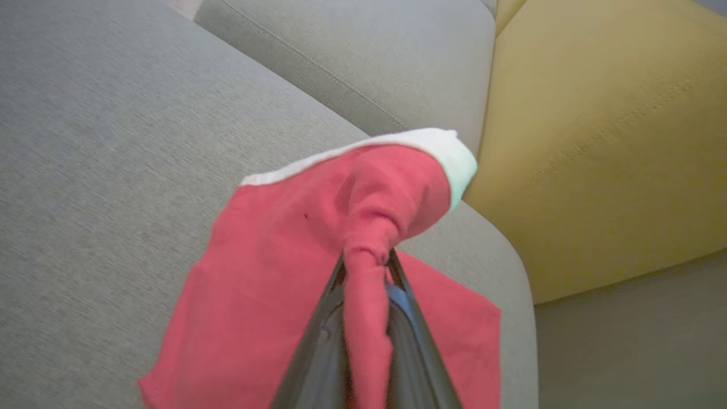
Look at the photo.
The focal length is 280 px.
| the yellow backrest seen at (602, 142) camera range | 14.0 inches |
| depth of the spot at pixel (140, 273) | 6.7 inches |
| depth of the spot at pixel (127, 353) | 6.0 inches |
| farther object (the spot at pixel (64, 283) | the spot at pixel (372, 74)) | The spot at pixel (372, 74) |
| d(the yellow backrest seen at (602, 142), the spot at pixel (372, 74)) | 13.7 inches |
| range to the spot at pixel (534, 195) | 17.2 inches |
| depth reading for the spot at pixel (116, 251) | 6.6 inches |
